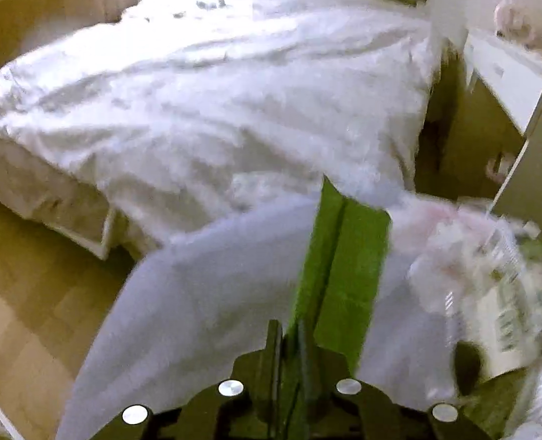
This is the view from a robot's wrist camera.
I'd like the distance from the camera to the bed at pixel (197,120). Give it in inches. About 21.8 inches.
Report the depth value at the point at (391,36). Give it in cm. About 110.3 centimetres.
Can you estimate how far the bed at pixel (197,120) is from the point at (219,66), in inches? About 17.4 inches.
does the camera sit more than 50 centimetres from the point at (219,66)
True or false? True.
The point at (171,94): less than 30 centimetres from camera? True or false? False.
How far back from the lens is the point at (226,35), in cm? About 135.1 centimetres.
